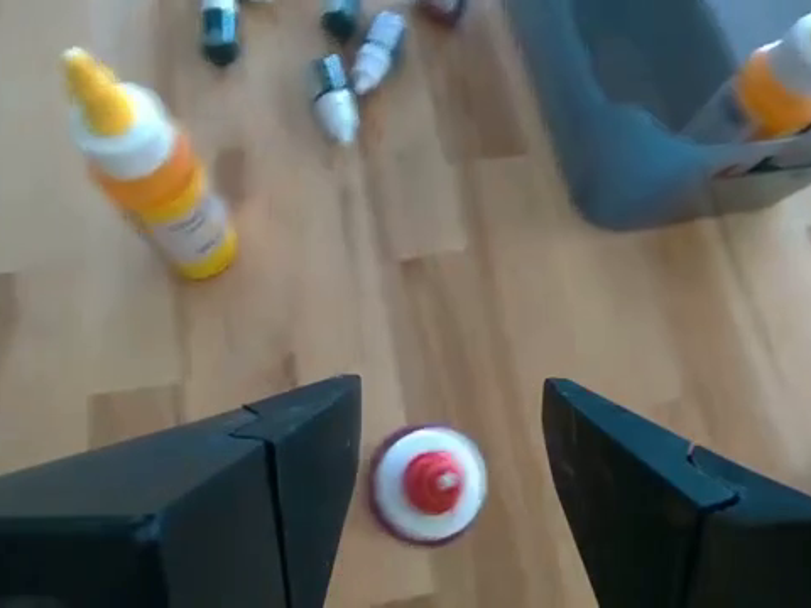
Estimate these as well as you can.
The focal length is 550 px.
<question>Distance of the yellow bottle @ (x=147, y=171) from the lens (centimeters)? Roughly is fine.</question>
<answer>The depth of the yellow bottle @ (x=147, y=171) is 17 cm.</answer>
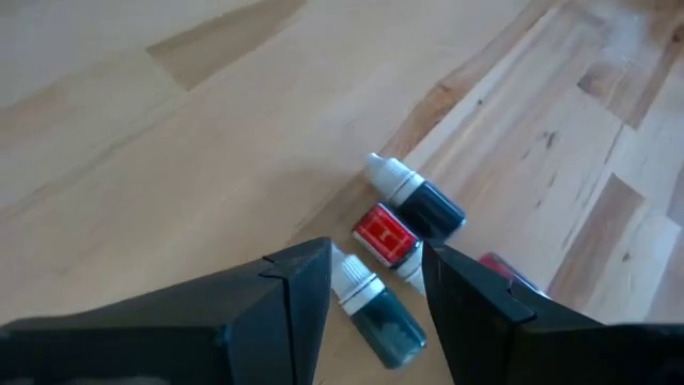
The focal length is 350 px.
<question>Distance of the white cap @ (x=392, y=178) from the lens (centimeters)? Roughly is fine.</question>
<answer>The depth of the white cap @ (x=392, y=178) is 14 cm.</answer>
